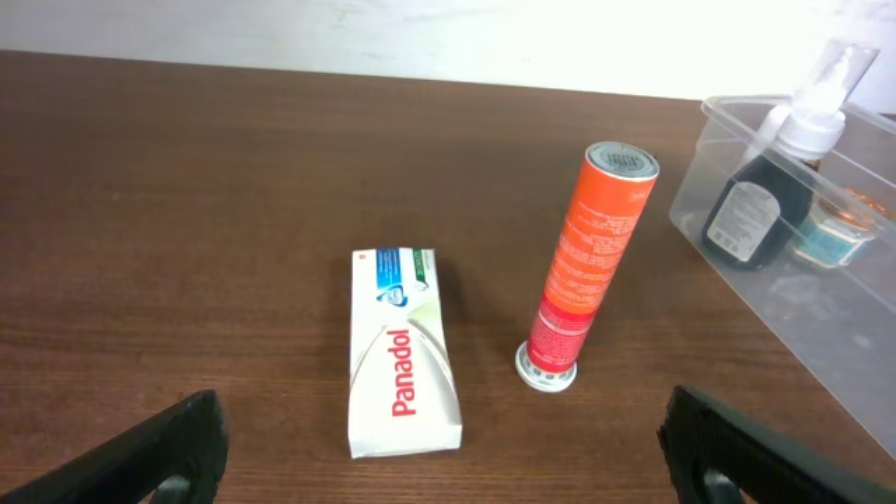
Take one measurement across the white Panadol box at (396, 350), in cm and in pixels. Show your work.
Physical span ≈ 4.7 cm
Edge pixels: (350, 353), (445, 348)
Span in the image = sqrt((445 - 350)^2 + (353 - 348)^2) = 95 px
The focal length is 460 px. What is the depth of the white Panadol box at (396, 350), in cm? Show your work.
Depth = focal length * physical span / span in the image = 460 * 4.7 / 95 = 22.8 cm
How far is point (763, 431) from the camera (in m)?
0.072
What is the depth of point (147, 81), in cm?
49.6
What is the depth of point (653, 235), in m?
0.364
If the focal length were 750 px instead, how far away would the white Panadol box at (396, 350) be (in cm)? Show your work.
Depth = focal length * physical span / span in the image = 750 * 4.7 / 95 = 37.1 cm
